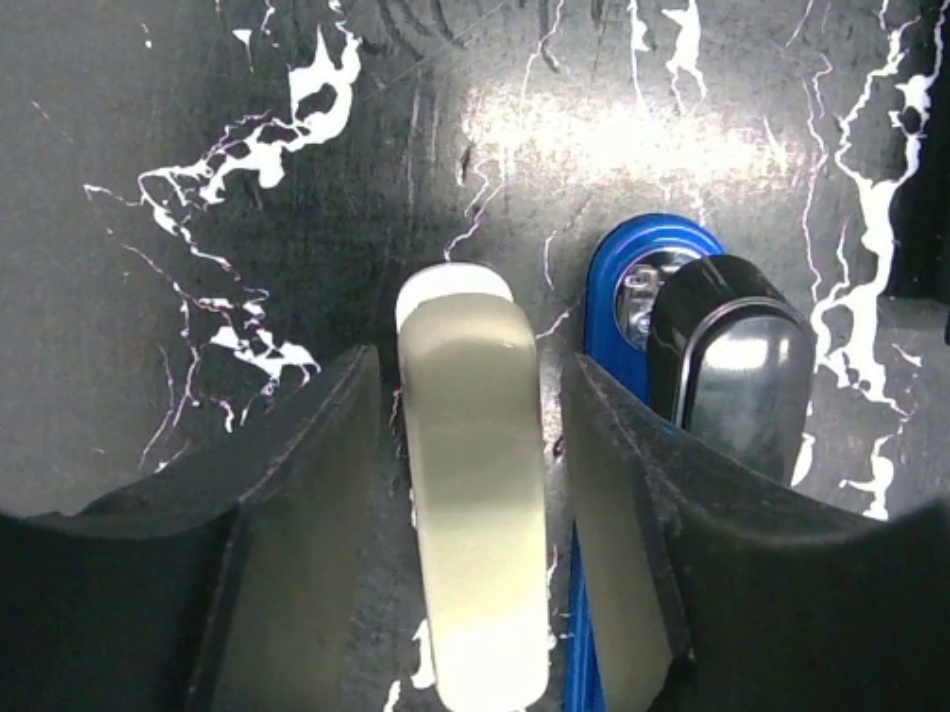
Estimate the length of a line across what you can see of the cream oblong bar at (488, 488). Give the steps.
Real size ≈ 2.7 cm
Edge pixels: (415, 494), (543, 485)
Size in pixels = √((543 - 415)² + (494 - 485)²) = 128 px
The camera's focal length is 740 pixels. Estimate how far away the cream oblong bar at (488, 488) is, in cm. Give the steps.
Depth = focal length × real size / size in pixels = 740 × 2.7 / 128 = 15.6 cm
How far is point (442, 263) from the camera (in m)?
0.192
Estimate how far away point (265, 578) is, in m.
0.073
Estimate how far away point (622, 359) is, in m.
0.187
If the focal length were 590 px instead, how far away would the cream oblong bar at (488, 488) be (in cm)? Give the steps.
Depth = focal length × real size / size in pixels = 590 × 2.7 / 128 = 12.4 cm
